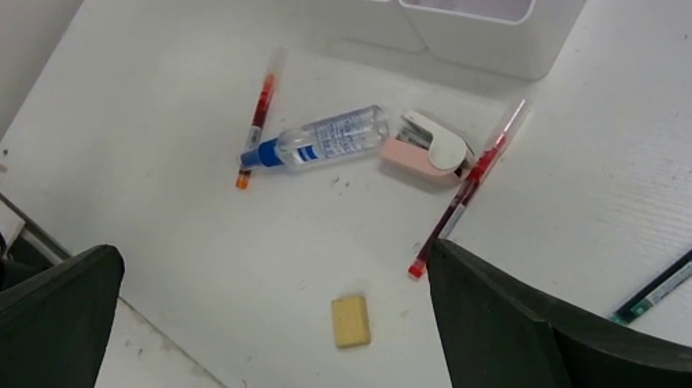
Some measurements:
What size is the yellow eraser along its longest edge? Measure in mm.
around 35 millimeters

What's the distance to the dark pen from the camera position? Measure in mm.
Close to 283 millimeters.

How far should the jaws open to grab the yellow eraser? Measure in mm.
It measures about 25 millimeters.

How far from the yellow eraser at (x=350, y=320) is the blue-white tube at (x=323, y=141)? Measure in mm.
About 136 millimeters, straight-line.

